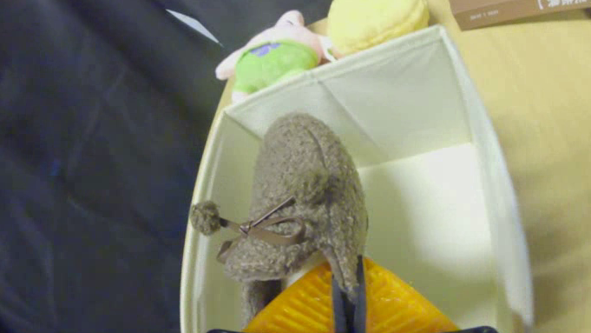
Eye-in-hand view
3D distance between the spot at column 164, row 231 and the spot at column 171, row 219 (millimeters): 40
the spot at column 164, row 231 distance from viewpoint (millimeters): 605
the spot at column 121, row 131 observed depth (millimeters): 571
camera range to the spot at column 171, row 219 (millimeters): 631
the spot at column 564, row 230 z distance from camera (millimeters): 164
camera-to-spot at column 181, row 87 distance (millimeters): 725
distant one of the spot at column 174, row 21, the spot at column 399, row 209: spot at column 174, row 21
